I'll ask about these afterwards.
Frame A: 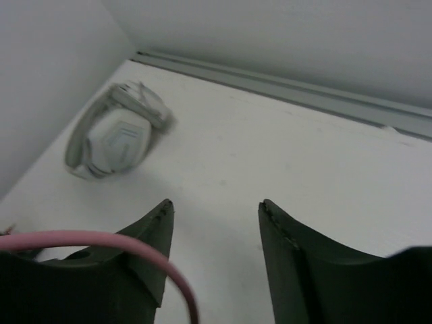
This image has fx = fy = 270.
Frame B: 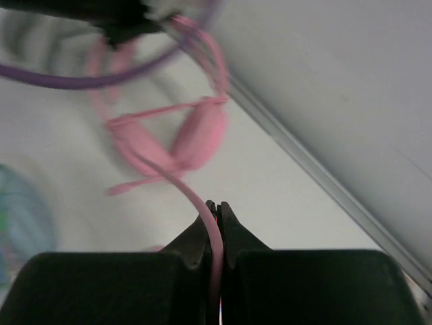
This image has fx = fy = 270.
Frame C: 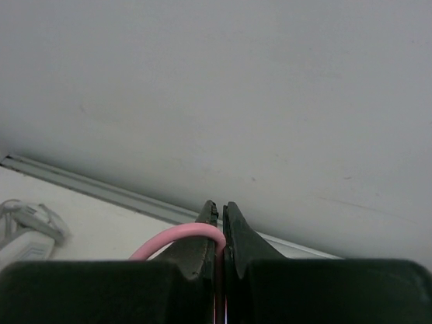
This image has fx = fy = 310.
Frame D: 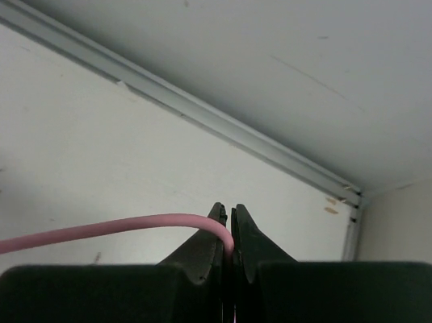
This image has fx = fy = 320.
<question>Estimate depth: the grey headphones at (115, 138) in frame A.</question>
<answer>412mm</answer>
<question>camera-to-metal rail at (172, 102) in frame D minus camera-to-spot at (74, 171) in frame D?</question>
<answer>100mm</answer>
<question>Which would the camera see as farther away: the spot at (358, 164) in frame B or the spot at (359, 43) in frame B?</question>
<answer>The spot at (358, 164) in frame B</answer>
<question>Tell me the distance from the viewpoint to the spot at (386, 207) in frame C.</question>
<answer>547mm</answer>
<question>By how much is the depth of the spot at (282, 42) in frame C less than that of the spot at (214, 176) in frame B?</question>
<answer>116mm</answer>
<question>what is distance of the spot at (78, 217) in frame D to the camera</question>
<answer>427mm</answer>
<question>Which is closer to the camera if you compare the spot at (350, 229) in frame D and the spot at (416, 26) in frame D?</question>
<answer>The spot at (416, 26) in frame D</answer>
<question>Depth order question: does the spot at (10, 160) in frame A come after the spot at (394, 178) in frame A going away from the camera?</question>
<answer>Yes</answer>
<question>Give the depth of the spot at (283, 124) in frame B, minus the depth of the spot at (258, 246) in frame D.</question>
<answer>533mm</answer>
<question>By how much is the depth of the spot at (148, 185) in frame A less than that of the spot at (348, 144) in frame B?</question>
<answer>107mm</answer>
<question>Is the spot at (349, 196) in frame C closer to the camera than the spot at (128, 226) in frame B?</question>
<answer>No</answer>
